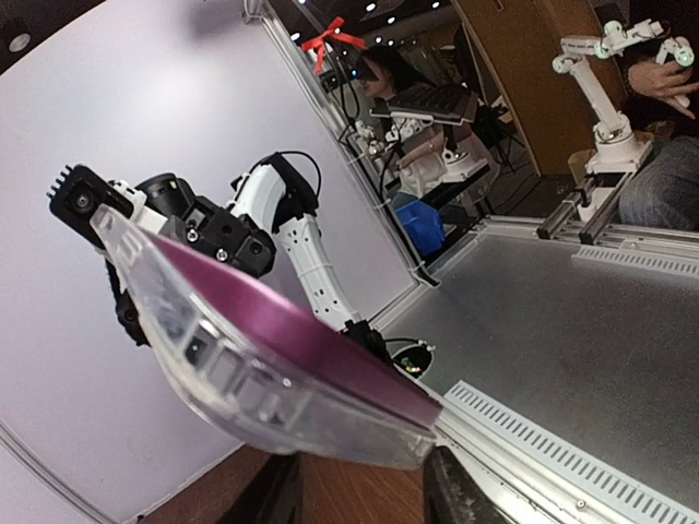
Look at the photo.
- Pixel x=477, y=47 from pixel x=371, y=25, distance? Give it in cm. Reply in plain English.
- I'd say 195.3 cm.
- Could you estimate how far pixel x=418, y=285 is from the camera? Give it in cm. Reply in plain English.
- It's about 85.3 cm away.
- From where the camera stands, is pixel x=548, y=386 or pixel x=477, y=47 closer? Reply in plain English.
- Should be pixel x=548, y=386.
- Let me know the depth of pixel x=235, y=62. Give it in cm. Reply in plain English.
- About 62.5 cm.
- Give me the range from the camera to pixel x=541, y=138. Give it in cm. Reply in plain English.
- Roughly 262.3 cm from the viewpoint.
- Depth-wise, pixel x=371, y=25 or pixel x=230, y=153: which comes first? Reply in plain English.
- Pixel x=230, y=153 is the nearer one.
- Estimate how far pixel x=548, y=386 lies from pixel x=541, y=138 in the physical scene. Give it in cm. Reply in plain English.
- It comes to 280.3 cm.
